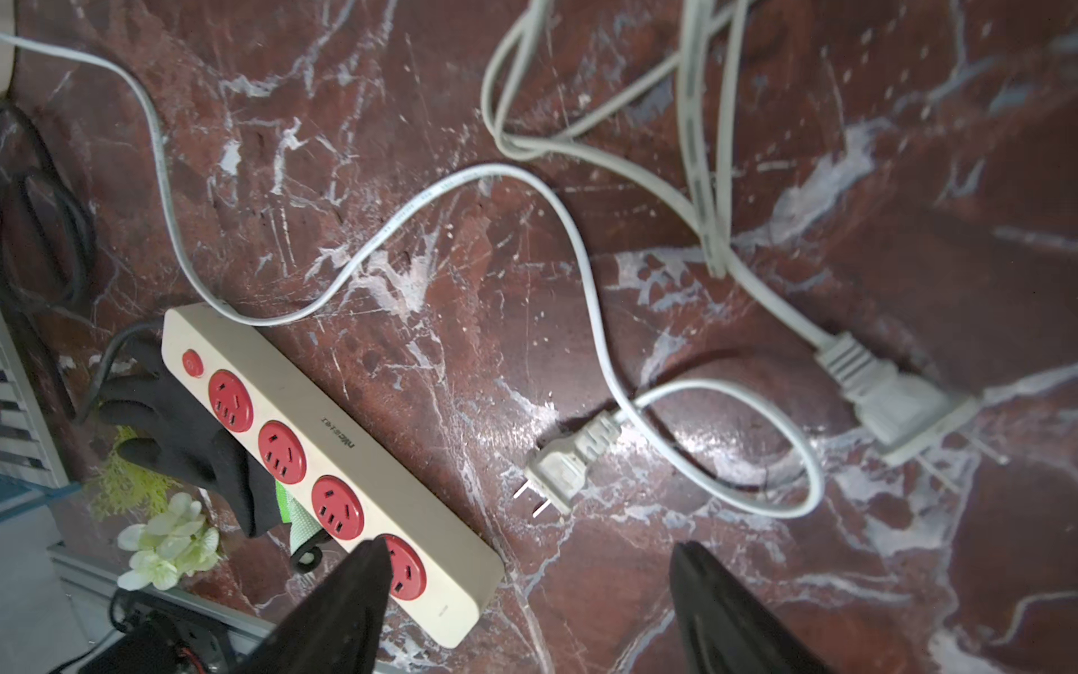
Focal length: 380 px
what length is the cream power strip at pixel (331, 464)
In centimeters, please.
24.4 cm

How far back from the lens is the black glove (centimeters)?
29.0 cm

